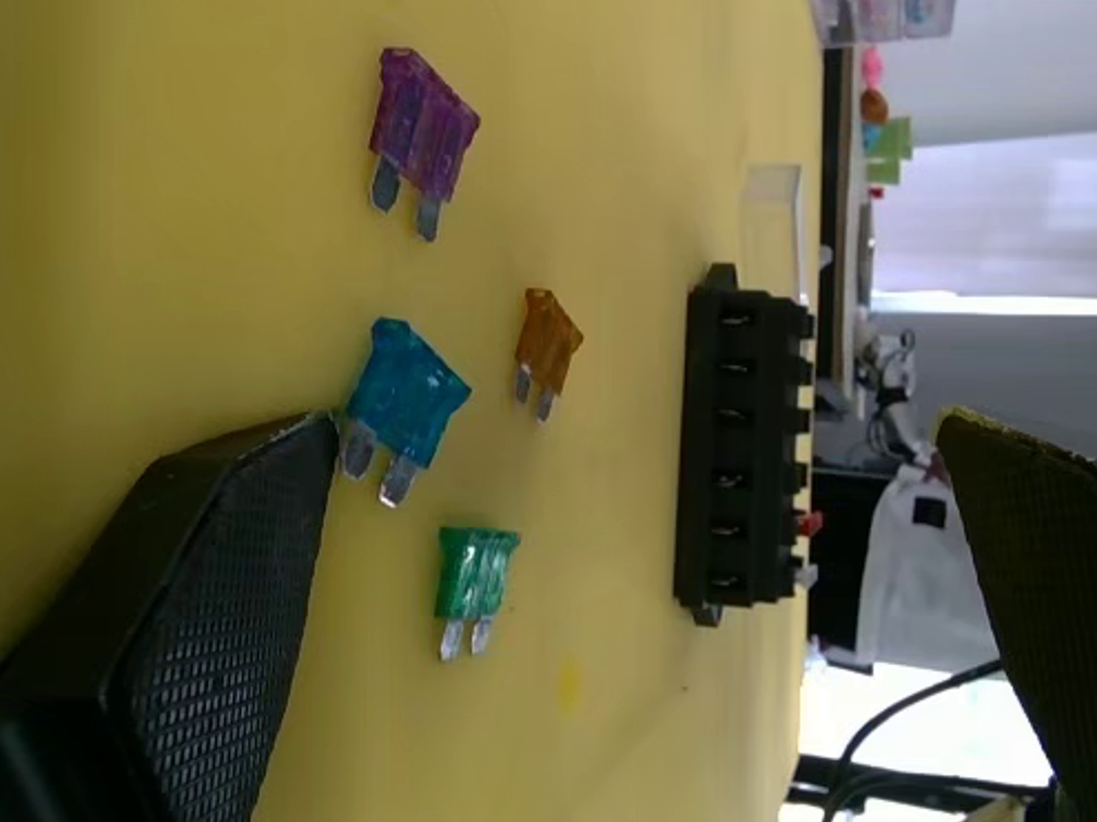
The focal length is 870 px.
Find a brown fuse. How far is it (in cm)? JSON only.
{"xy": [546, 344], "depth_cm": 15.2}
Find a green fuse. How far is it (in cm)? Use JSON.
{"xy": [475, 579], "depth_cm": 12.7}
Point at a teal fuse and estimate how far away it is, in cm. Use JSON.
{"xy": [402, 404], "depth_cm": 10.8}
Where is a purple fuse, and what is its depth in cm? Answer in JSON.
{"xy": [419, 127], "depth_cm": 10.9}
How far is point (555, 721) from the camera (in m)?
0.166
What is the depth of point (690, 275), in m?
0.265
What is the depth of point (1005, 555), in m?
0.085
